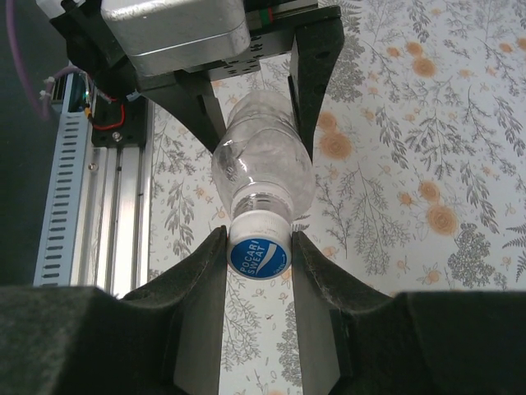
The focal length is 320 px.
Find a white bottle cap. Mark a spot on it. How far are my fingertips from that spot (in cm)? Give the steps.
Where the fingertips would meet: pixel (260, 237), depth ≈ 14.9 cm
White bottle cap: pixel (260, 242), depth ≈ 13.4 cm
Forward = object depth − fingertip depth = 13.4 − 14.9 = -1.5 cm
Right of the fingertips ≈ 0.0 cm
Down from the fingertips ≈ 0.0 cm
Straight-line distance = √(forward² + right² + down²) = √((-1.5)² + 0.0² + 0.0²) = 1.5 cm
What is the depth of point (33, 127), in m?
0.442
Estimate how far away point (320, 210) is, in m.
0.423
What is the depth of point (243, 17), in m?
0.101
